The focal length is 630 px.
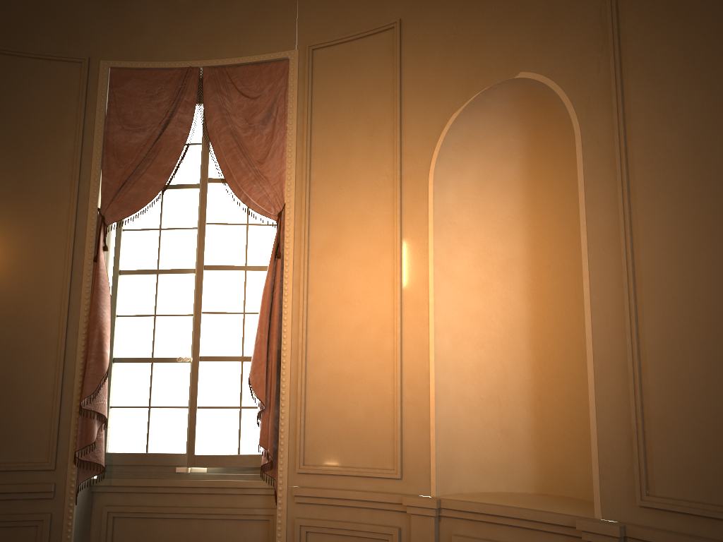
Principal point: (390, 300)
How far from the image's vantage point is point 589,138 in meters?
3.01

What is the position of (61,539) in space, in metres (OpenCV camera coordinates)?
(-2.05, 1.49, 3.90)

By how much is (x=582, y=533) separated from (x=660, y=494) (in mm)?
403

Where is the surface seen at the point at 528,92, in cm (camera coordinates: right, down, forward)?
(77, -116, 350)

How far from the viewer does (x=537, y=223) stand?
3706 millimetres

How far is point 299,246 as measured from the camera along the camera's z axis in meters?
4.04

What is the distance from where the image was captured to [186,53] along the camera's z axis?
444cm

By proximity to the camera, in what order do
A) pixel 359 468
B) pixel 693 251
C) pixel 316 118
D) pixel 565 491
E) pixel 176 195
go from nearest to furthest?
pixel 693 251
pixel 565 491
pixel 359 468
pixel 316 118
pixel 176 195

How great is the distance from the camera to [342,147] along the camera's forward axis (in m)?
4.03

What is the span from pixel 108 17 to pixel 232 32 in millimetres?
909

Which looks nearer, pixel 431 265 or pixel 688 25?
pixel 688 25

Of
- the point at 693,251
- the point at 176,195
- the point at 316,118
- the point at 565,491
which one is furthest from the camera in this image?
the point at 176,195

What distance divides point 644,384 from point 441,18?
2.47 meters

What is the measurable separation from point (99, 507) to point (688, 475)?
11.9ft

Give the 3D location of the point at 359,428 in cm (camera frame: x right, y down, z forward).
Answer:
(-18, 76, 369)

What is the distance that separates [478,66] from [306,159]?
1246 mm

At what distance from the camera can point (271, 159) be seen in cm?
418

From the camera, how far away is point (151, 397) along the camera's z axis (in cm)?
428

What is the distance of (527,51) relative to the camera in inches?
132

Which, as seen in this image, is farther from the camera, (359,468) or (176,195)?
(176,195)

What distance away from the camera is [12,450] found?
3.93m

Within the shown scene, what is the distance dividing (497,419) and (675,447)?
1.22 m

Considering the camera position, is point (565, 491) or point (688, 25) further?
point (565, 491)
